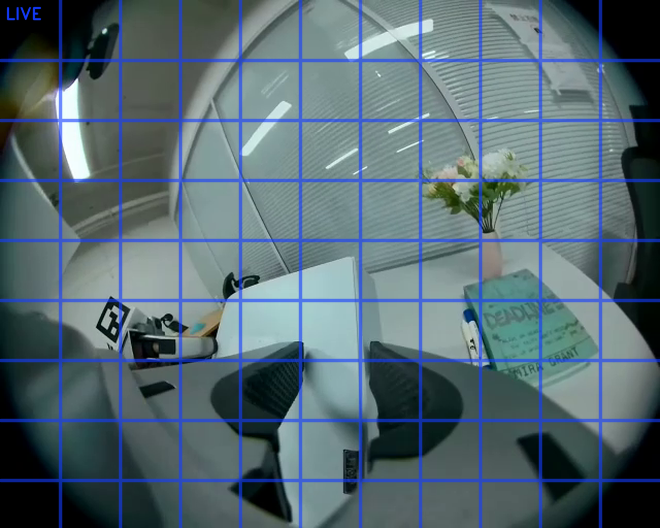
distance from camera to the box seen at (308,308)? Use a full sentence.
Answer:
The photo places the box seen at (308,308) at a depth of 12.6cm.
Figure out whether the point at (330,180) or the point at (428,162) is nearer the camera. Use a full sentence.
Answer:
In the comparison between the point at (428,162) and the point at (330,180), the closer to the camera is the point at (428,162).
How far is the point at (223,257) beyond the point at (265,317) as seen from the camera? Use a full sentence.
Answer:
Relative to the point at (265,317), the point at (223,257) is further back by 133.7cm.
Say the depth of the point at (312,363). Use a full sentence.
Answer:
Along the camera's viewing axis, the point at (312,363) is 10.7cm out.
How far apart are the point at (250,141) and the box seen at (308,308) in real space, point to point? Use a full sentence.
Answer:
The distance of the point at (250,141) from the box seen at (308,308) is about 114.6cm.
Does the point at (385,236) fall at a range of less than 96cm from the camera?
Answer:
Yes
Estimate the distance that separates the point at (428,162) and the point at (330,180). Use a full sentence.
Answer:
The vector from the point at (428,162) to the point at (330,180) has a length of 42.9cm.
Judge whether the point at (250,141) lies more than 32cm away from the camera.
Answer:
Yes
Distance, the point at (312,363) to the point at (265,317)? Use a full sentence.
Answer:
distance from the point at (312,363) to the point at (265,317) is roughly 6.7cm
